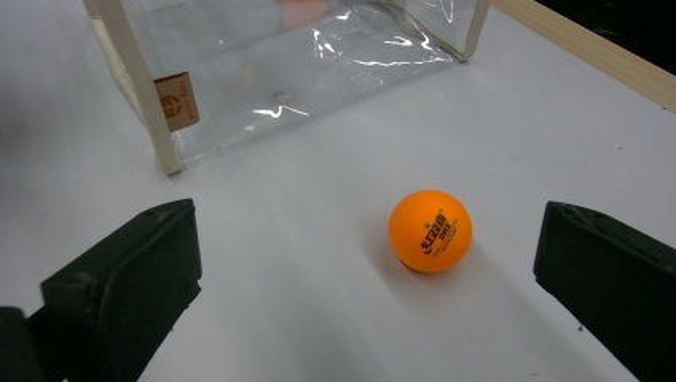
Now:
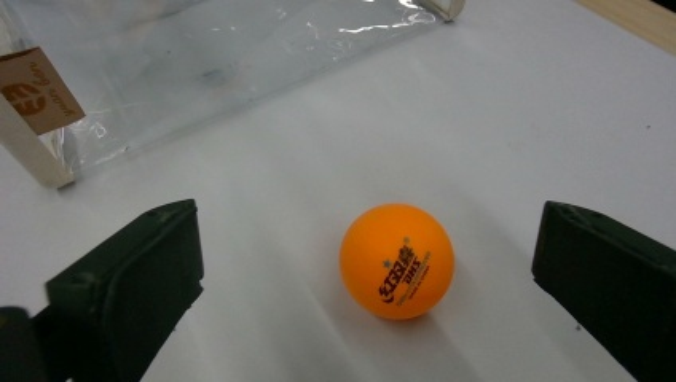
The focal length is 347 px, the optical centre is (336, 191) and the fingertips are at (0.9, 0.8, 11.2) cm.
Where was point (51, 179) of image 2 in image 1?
[169, 166]
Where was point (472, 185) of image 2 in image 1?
[484, 186]
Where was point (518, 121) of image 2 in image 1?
[519, 141]
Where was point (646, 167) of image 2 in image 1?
[618, 179]
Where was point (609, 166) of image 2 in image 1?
[590, 177]
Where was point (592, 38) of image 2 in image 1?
[576, 79]
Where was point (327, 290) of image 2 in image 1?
[375, 252]
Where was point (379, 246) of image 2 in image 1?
[420, 214]
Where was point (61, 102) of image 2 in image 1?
[189, 109]
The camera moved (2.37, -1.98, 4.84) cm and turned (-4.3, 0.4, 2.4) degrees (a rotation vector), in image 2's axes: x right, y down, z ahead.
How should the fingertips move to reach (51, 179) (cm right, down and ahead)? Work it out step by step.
Same point in image 1: (169, 166)
Lens distortion: small
Without the rotation = (169, 166) rotated by (4.3, -0.4, -2.4) degrees = (163, 147)
Shift in x = 163 - 51 = 112 px
Pixels from centre = 163 - 336 = -173 px
Depth = (focal length * move right - pixels from centre * move ahead) / shift = (347 * 2.37 - (-173) * 4.84) / 112 = (822.39 - (-837.32)) / 112 = 1659.71 / 112 = 14.8 cm
Right of the camera = (x - centre x) * depth / focal length = (51 - 336) * 14.8 / 347 = -12.2 cm
Down from the camera = (y - centre y) * depth / focal length = (179 - 191) * 14.8 / 347 = -0.5 cm
From the fingertips = (right, down, depth) - fingertips = (-12.2, -0.5, 14.8) - (0.9, 0.8, 11.2) = (-13.1, -1.3, 3.6) cm
Would the fingertips close on that exact spot? no
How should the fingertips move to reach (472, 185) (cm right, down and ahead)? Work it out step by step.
Same point in image 1: (484, 186)
Lens distortion: small
Without the rotation = (484, 186) rotated by (4.3, -0.4, -2.4) degrees = (481, 154)
Shift in y = 154 - 185 = -31 px
Pixels from centre = 154 - 191 = -37 px
Depth = (focal length * move down - pixels from centre * move ahead) / shift = (347 * (-1.98) - (-37) * 4.84) / (-31) = (-687.06 - (-179.08)) / (-31) = -507.98 / (-31) = 16.4 cm
Right of the camera = (x - centre x) * depth / focal length = (472 - 336) * 16.4 / 347 = 6.4 cm
Down from the camera = (y - centre y) * depth / focal length = (185 - 191) * 16.4 / 347 = -0.3 cm
From the fingertips = (right, down, depth) - fingertips = (6.4, -0.3, 16.4) - (0.9, 0.8, 11.2) = (5.5, -1.1, 5.2) cm
Would the fingertips close on that exact spot? no
